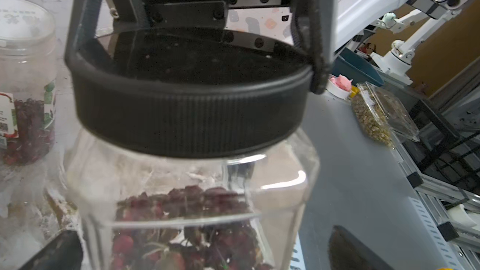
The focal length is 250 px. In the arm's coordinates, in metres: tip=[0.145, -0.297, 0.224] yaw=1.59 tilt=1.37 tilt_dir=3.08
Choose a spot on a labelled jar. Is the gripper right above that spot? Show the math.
Labelled jar: pixel (12, 86)
Spot straight below the gripper: below the picture
Error right in the picture ≈ -0.149 m
Error up in the picture ≈ 0.138 m
Picture right, in the arm's axes = (cos(yaw), sin(yaw)) = (cos(1.59), sin(1.59)) = (-0.019, 1.000)
Picture up, in the arm's axes = (-sin(yaw), cos(yaw)) = (-1.000, -0.019)
Move = error right * picture right + error up * picture up = -0.149 * (-0.019, 1.000) + 0.138 * (-1.000, -0.019) = (-0.135, -0.152) m
New position = tip + move = (0.145, -0.297) + (-0.135, -0.152) = (0.010, -0.449) m
Length of the move = sqrt((-0.135)^2 + (-0.152)^2) = 0.203 m
Lined up (within 0.02 m)? 0.203 >= 0.02, so no
